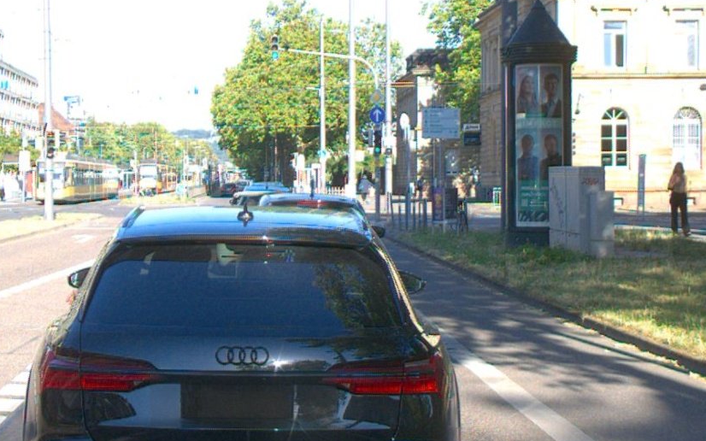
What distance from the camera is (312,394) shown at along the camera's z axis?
5.23 m

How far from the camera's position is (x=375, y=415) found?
5.18 meters

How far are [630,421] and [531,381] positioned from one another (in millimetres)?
2000

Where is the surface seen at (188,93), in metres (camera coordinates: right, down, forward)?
(-7.35, -5.41, 61.14)

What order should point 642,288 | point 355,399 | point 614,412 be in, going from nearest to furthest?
point 355,399 → point 614,412 → point 642,288

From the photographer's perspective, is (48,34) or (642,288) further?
(48,34)

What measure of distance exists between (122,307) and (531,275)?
1717 cm

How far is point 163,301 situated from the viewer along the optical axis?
5.35m

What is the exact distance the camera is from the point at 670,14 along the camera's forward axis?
64.8 metres

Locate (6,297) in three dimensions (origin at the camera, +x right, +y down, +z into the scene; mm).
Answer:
(-4676, 993, 18399)

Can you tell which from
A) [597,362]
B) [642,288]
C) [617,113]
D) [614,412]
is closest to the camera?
[614,412]

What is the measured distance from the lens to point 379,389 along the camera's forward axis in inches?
208

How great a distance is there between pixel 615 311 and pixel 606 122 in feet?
164

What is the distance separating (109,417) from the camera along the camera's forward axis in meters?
5.16

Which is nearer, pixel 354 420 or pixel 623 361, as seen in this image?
pixel 354 420

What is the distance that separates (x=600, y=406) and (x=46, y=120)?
4120cm

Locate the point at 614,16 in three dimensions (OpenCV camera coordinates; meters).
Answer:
(12.12, -9.02, 64.69)

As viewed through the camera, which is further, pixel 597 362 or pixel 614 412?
pixel 597 362

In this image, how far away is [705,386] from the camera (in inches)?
448

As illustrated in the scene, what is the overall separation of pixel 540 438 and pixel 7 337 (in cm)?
681

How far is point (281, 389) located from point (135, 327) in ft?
1.97

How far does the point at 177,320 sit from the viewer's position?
519 cm

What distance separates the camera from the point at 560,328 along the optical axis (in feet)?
52.5
